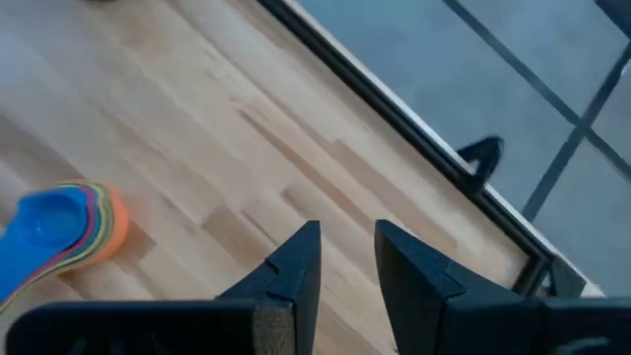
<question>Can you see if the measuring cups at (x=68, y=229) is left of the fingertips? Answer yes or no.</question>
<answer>yes</answer>
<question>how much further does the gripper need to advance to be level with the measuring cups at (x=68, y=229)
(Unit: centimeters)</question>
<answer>Roughly 15.9 cm.</answer>
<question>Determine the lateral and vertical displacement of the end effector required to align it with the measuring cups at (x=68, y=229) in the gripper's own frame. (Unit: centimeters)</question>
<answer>24.3 cm to the left, 8.9 cm down.</answer>
